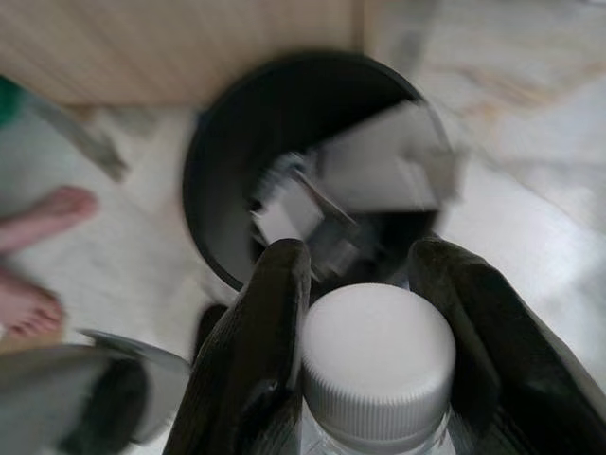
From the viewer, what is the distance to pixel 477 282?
0.228ft

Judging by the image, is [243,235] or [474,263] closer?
[474,263]

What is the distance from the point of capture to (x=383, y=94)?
1.457 feet

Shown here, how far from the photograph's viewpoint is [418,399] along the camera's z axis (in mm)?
61

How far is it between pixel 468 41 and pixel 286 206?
1.562 ft

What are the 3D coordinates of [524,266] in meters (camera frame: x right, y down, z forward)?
(0.366, 0.071, 0.627)

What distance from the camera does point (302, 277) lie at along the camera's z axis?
0.253 ft

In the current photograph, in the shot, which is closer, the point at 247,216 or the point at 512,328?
the point at 512,328

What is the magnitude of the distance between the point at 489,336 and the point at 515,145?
703 millimetres

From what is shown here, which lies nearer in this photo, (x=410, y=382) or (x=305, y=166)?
(x=410, y=382)

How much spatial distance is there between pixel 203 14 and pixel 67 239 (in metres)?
0.552

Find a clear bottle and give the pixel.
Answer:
[377,365]

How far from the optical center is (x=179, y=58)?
52.0cm

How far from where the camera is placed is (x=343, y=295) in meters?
0.078

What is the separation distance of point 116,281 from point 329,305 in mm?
737

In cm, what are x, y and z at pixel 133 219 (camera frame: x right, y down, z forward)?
(-32.4, -0.8, 73.4)

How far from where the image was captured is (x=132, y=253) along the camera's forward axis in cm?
72.1

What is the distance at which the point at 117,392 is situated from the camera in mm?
305
